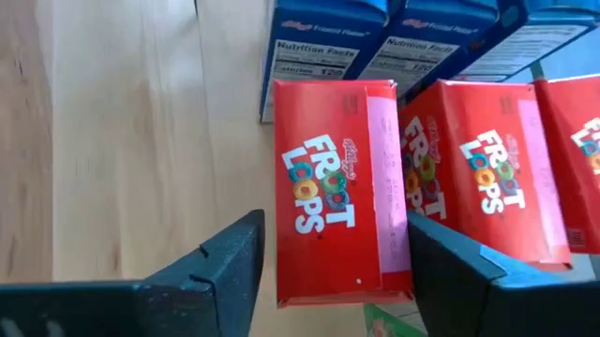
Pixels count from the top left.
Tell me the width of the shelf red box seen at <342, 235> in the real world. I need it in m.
0.039
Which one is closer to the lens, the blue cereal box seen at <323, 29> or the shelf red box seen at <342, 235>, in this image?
shelf red box
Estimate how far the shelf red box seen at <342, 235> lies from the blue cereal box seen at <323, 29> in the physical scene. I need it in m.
0.086
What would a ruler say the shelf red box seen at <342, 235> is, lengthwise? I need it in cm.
6.8
